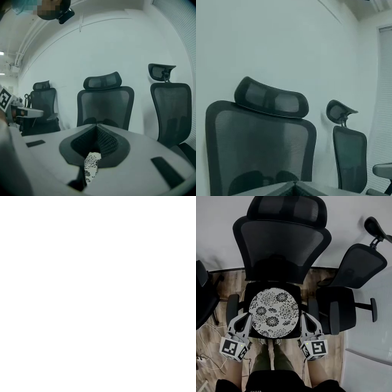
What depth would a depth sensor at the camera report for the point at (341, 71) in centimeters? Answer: 111.4 centimetres
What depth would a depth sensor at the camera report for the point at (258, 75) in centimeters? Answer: 62.7 centimetres
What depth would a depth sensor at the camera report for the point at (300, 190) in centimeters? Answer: 7.7 centimetres
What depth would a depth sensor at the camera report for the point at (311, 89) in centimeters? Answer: 87.0 centimetres
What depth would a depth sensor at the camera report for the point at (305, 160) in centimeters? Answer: 48.3 centimetres
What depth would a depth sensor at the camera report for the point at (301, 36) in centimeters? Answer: 83.4 centimetres
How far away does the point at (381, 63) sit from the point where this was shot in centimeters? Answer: 115.3 centimetres
